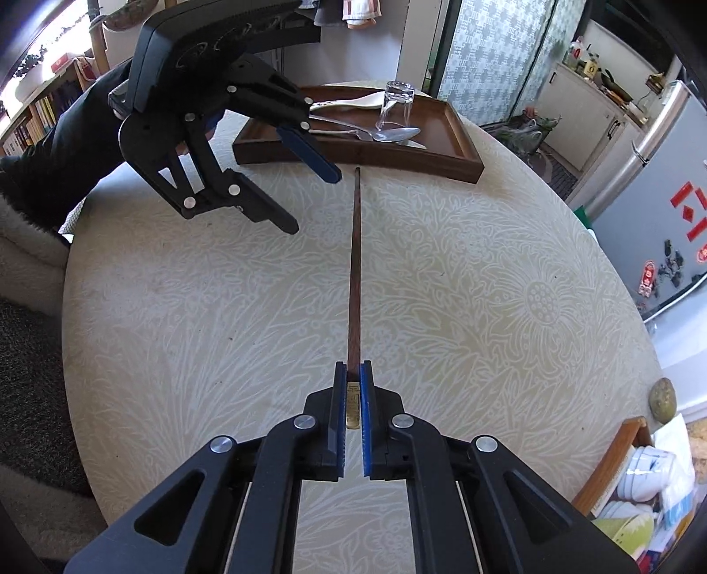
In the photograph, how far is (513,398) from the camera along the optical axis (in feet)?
0.584

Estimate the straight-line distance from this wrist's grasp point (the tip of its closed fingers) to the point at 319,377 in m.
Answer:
0.058

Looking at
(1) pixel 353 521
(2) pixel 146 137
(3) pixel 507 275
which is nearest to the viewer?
(2) pixel 146 137

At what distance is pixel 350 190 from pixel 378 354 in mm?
162

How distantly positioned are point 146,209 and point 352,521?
0.363 meters

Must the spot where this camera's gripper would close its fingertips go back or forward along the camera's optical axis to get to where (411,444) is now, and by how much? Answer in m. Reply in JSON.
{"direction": "back", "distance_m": 0.060}

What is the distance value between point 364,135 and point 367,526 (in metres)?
0.369

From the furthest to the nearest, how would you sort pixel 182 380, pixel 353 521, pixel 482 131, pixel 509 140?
pixel 509 140 → pixel 482 131 → pixel 182 380 → pixel 353 521

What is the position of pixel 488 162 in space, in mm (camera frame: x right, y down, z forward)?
(187, -187, 305)

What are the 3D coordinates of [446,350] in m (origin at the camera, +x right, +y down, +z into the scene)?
(0.071, 0.040, 0.193)

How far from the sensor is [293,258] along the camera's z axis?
0.217 meters

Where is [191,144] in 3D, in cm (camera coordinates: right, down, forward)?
(-9.7, -9.3, 12.3)

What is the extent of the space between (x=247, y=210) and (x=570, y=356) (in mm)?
300

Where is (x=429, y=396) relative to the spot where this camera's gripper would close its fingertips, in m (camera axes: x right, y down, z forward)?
(0.054, 0.033, 0.049)

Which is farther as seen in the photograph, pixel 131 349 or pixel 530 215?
pixel 530 215

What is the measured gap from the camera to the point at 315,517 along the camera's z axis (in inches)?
5.39

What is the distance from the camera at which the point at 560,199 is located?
0.295 meters

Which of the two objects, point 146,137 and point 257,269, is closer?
point 146,137

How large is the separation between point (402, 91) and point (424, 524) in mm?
346

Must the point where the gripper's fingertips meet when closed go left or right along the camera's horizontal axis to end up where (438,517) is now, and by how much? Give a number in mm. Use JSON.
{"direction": "right", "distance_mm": 18}

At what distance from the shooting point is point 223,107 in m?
0.136

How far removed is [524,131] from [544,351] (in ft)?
5.477

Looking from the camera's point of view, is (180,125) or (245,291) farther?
(245,291)

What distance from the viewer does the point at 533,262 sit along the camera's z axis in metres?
0.236

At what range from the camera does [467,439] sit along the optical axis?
165mm

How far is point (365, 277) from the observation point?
21.4cm

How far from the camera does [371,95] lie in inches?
12.37
